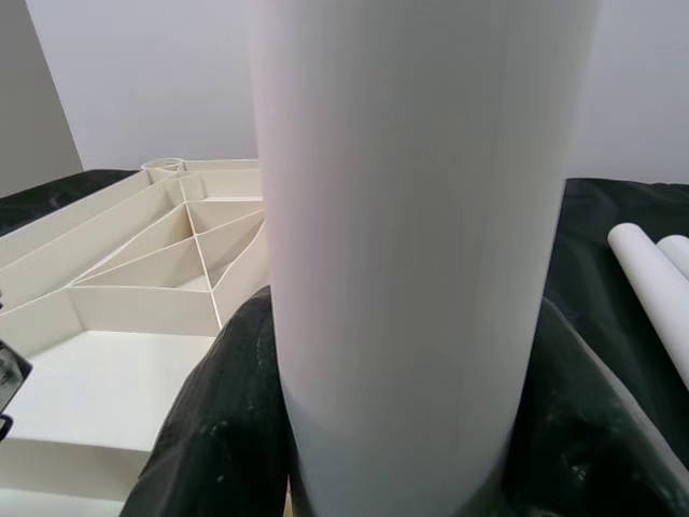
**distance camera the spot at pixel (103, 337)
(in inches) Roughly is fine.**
Looks like 11 inches.

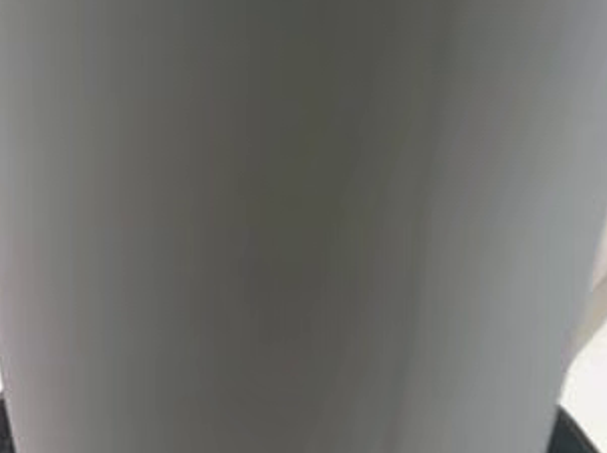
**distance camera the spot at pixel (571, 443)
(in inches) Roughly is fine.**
Looks like 3 inches.

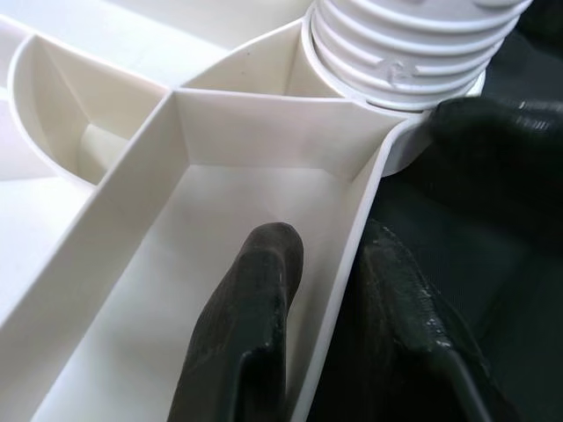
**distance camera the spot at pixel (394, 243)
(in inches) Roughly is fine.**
Looks like 3 inches.

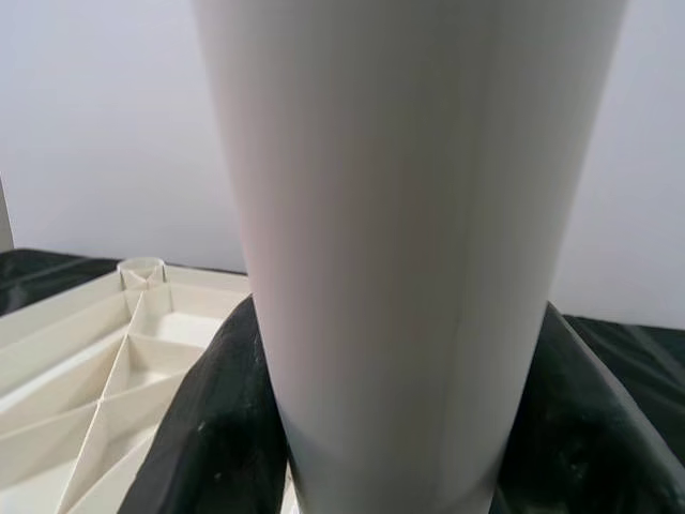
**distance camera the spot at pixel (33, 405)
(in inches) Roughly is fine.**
Looks like 11 inches.

